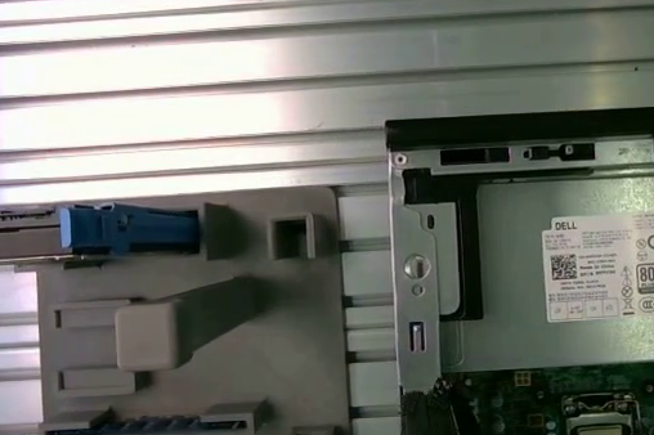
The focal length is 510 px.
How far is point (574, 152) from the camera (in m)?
0.199
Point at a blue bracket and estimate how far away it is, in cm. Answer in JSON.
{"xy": [103, 229], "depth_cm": 22.0}
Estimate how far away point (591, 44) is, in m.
0.367
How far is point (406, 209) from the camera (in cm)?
19.6
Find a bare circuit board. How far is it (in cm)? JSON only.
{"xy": [534, 409], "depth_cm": 34.2}
